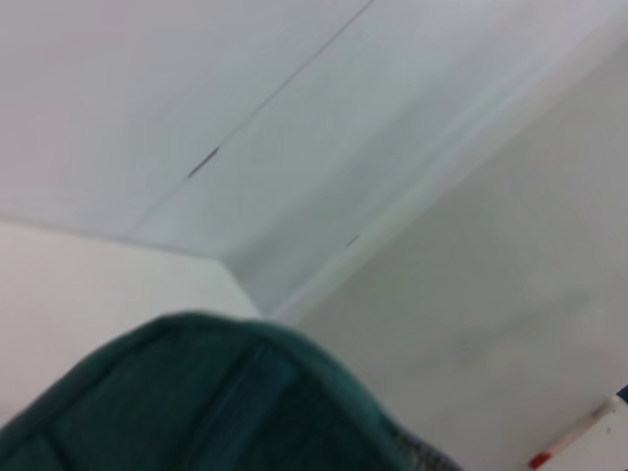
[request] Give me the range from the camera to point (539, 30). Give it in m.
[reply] 0.93
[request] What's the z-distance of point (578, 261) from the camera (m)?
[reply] 1.41
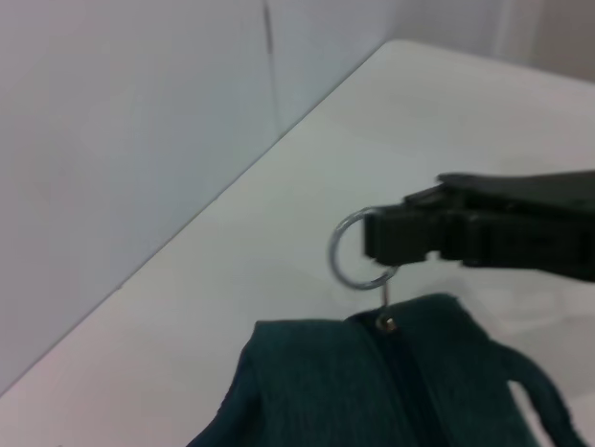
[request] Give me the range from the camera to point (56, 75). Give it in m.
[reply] 0.36
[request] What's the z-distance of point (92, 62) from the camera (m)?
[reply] 0.38
